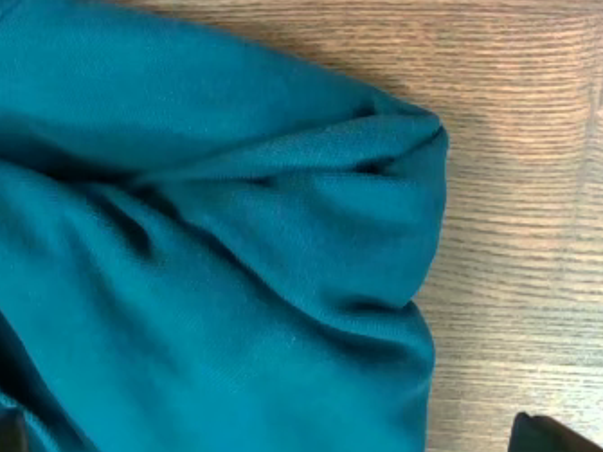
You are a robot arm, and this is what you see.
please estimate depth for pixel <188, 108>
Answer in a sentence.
Measured from the camera, pixel <188, 108> is 188 mm away.

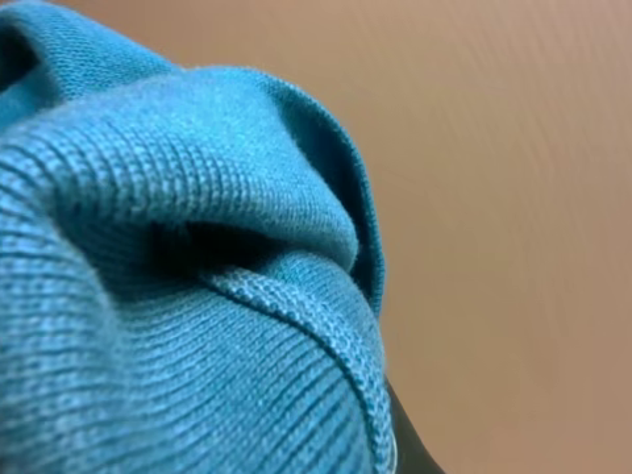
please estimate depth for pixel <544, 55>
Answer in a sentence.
Measured from the camera, pixel <544, 55> is 310 mm away.

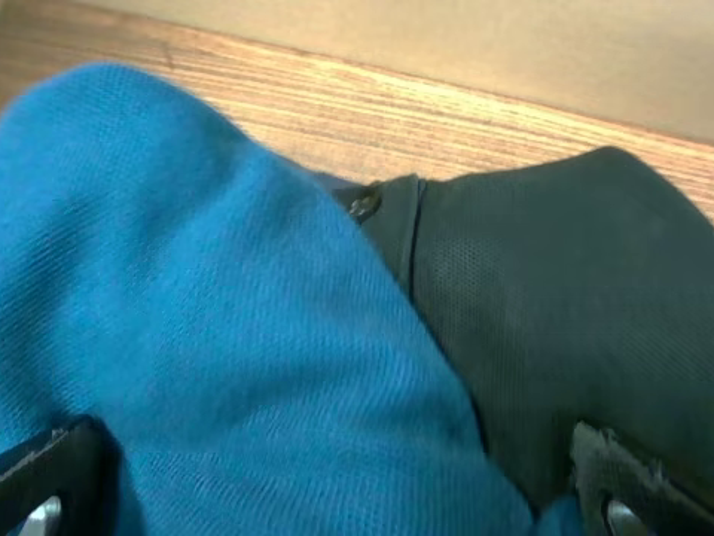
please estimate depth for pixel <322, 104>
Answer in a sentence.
Measured from the camera, pixel <322, 104> is 274 mm away.

